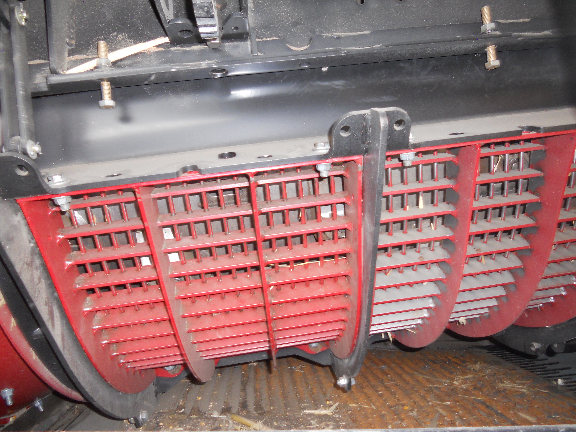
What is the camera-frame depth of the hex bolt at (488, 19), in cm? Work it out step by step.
Opposite edges: (487, 5), (487, 33)
Real span across the view ≈ 4.0 cm
Span in the image = 33 − 5 = 28 px
Focal length ≈ 450 px
Distance from the camera = focal length × real span ÷ span in the image = 450 × 4.0 ÷ 28 = 64.3 cm
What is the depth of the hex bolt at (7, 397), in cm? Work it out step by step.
Opposite edges: (7, 388), (7, 405)
Real span across the view ≈ 3.3 cm
Span in the image = 405 − 388 = 17 px
Distance from the camera = focal length × real span ÷ span in the image = 450 × 3.3 ÷ 17 = 87.4 cm
